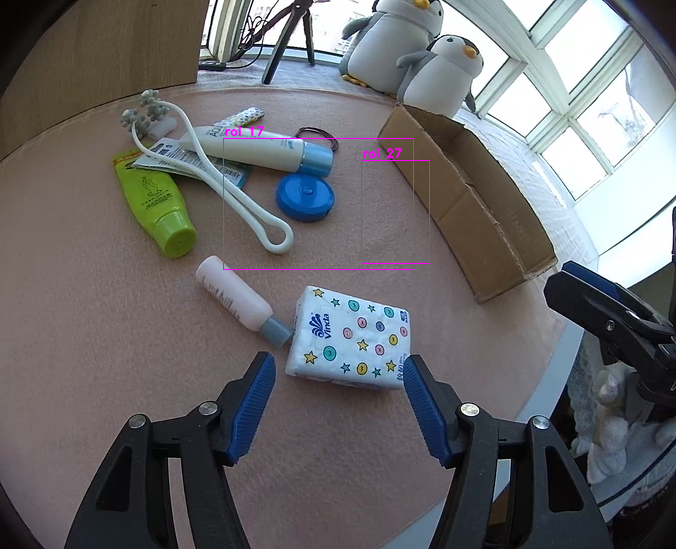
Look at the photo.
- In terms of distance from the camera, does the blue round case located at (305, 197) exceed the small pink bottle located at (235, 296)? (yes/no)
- Yes
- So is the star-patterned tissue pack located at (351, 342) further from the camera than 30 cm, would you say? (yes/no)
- No
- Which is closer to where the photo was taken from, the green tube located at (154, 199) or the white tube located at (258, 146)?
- The green tube
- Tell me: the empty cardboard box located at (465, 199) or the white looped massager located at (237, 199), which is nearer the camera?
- The white looped massager
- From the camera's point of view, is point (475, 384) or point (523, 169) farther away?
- Point (523, 169)
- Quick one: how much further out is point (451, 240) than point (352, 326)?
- Roughly 10.8 cm
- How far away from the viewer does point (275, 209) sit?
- Roughly 20.4 cm
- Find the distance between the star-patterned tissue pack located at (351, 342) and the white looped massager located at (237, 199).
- Roughly 13.0 cm
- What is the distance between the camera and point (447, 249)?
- Roughly 26.3 cm
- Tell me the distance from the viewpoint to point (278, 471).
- Roughly 12.5 cm
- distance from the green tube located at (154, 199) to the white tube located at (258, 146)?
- Roughly 9.7 cm
